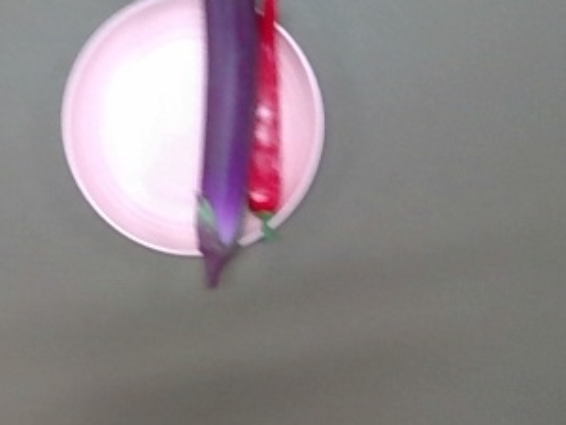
pixel (521, 297)/the eggplant at (227, 108) farther from lens ... pixel (521, 297)
the eggplant at (227, 108) to pixel (12, 144) straight line ... 18.4 cm
pixel (12, 144) camera depth ... 57.7 cm
pixel (521, 297) / pixel (368, 119) distance ... 19.0 cm
viewer distance to pixel (55, 284) ... 59.1 cm
point-to-point distance pixel (468, 167)–pixel (491, 276) ... 9.1 cm
pixel (368, 119) depth value ... 59.8 cm
